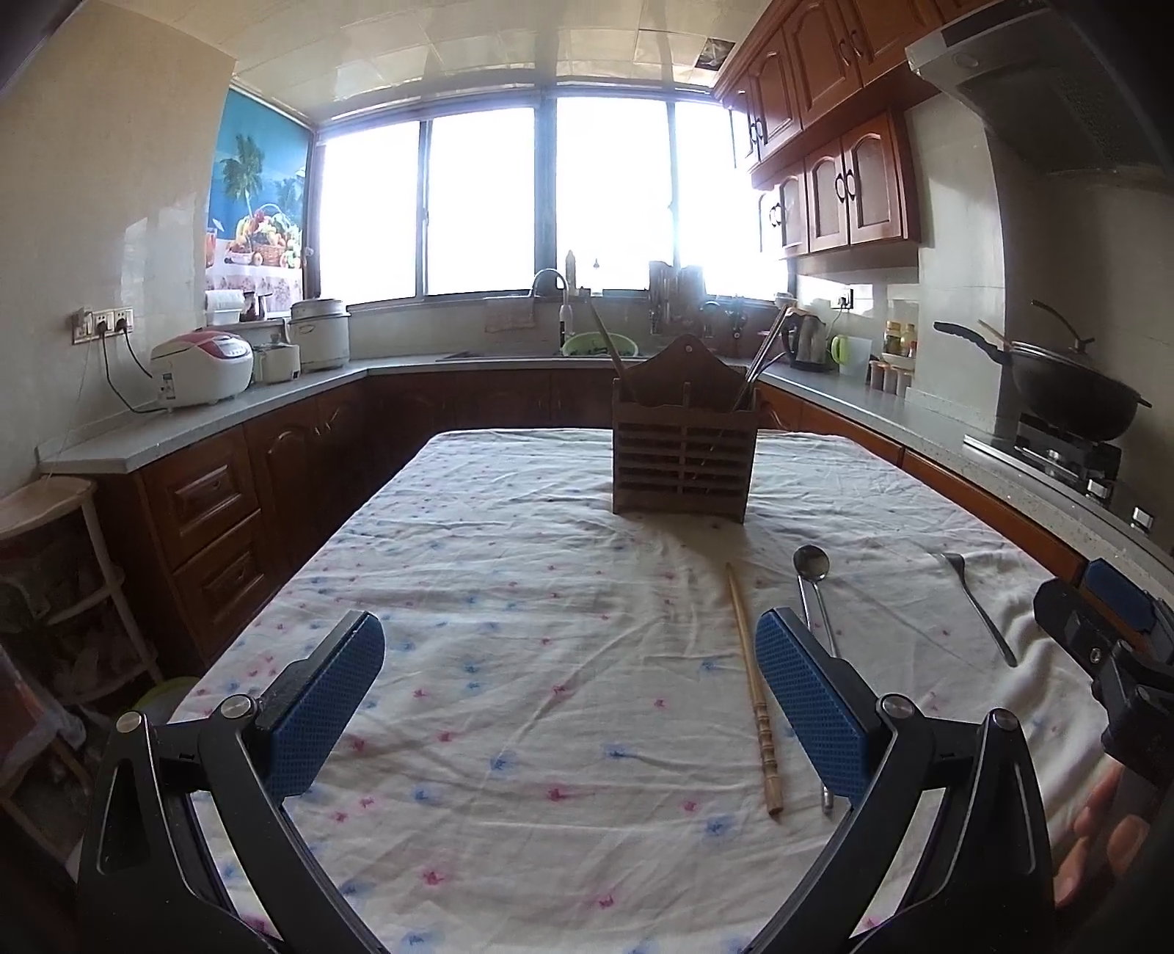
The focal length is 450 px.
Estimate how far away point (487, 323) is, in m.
2.074
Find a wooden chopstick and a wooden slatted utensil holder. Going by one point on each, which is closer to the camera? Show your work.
Wooden chopstick: pixel (772, 783), depth: about 16.7 cm
Wooden slatted utensil holder: pixel (682, 452), depth: about 44.6 cm
Depths: 16.7 < 44.6
Answer: wooden chopstick
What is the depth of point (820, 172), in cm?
119.2
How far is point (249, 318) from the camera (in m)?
1.514
